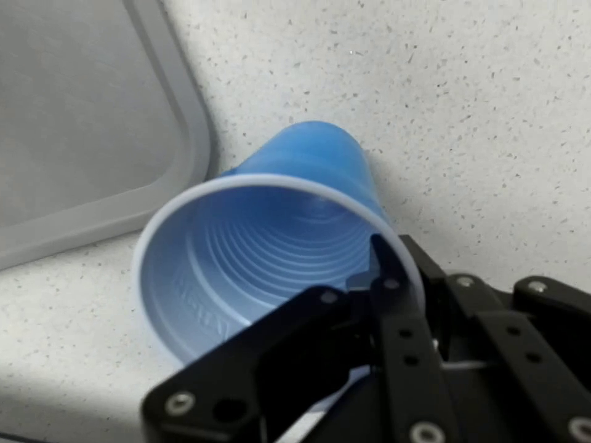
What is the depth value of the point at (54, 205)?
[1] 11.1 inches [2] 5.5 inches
[1] 11.1 inches
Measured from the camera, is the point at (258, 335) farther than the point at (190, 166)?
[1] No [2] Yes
[1] No
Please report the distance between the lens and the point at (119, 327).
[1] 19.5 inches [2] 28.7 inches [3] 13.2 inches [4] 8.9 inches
[3] 13.2 inches
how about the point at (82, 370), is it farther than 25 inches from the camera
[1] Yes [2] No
[2] No
